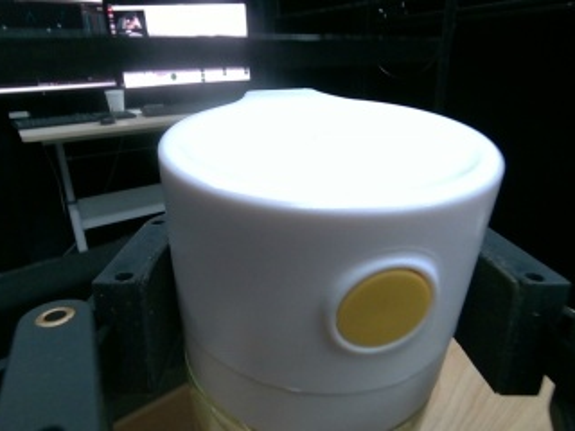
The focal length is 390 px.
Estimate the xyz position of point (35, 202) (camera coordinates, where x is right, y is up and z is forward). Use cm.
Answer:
(-118.7, 6.4, 176.0)

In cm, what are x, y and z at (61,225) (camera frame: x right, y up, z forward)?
(-111.0, -4.8, 185.0)

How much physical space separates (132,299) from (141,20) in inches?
78.86

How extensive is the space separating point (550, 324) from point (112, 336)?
0.256ft

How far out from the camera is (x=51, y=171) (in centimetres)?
175.4

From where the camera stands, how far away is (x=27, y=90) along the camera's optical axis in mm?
1533

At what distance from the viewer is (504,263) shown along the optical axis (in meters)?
0.075

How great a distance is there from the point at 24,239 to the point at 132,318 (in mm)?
2127

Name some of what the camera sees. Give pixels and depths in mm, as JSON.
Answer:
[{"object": "cup", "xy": [329, 270], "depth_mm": 52}]

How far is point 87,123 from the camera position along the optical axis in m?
1.469

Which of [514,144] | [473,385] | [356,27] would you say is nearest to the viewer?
[473,385]

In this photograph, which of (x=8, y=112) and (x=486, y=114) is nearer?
(x=486, y=114)

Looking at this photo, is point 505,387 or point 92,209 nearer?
point 505,387

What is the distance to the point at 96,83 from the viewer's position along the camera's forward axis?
1.687 meters

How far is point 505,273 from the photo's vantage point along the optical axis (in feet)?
0.239

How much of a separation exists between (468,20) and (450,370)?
115.1 cm

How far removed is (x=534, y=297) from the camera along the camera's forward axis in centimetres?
6.9

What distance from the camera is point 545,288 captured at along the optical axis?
69 mm
